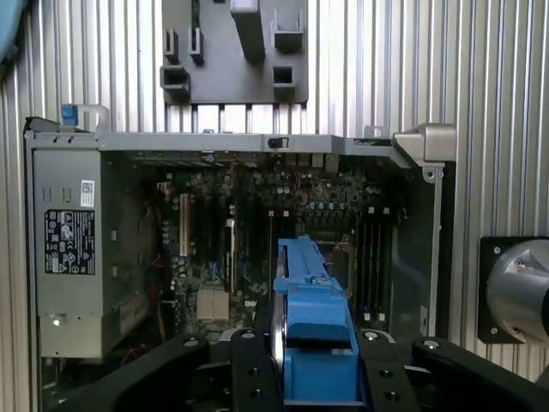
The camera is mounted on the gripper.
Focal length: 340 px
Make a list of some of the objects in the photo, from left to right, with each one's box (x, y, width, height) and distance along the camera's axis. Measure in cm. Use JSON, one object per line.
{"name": "light blue object", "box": [62, 105, 16, 22], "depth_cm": 32.7}
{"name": "light blue object", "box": [274, 238, 87, 164], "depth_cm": 10.5}
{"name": "gray metal corner clamp", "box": [393, 124, 64, 43], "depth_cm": 32.1}
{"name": "black square mounting plate", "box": [477, 237, 72, 107], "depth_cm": 49.2}
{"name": "silver metal cylinder", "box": [486, 239, 63, 107], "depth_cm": 45.1}

